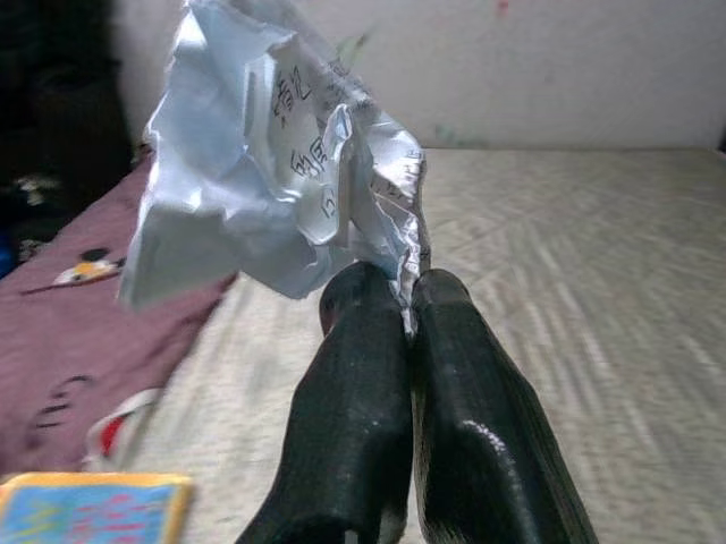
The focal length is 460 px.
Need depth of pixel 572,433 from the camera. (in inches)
Maybe 21.2 in.
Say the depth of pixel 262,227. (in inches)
Pixel 262,227 sits about 3.8 in away.
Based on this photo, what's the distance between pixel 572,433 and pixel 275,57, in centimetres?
Estimated: 56.5 cm.
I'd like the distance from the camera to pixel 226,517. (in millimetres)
Approximately 468 mm.
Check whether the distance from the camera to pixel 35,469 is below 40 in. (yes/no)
Yes.
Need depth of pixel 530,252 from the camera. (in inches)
The camera is 34.5 in from pixel 530,252.
